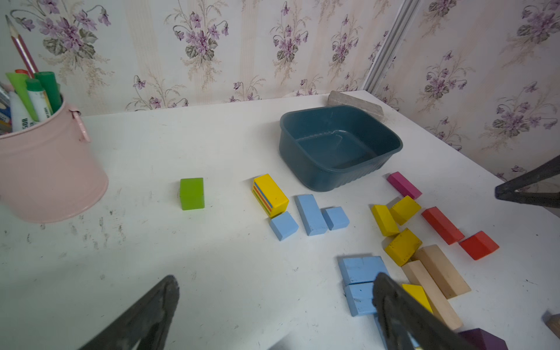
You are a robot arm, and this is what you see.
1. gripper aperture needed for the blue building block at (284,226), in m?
It measures about 0.033m.
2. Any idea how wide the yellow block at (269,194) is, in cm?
3.7cm
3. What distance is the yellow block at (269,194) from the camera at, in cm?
About 28.8cm.
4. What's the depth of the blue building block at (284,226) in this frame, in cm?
It's roughly 27.4cm from the lens.
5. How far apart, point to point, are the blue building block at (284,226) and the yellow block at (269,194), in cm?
approx 4.8cm
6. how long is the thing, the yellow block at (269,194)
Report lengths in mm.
Approximately 63mm.
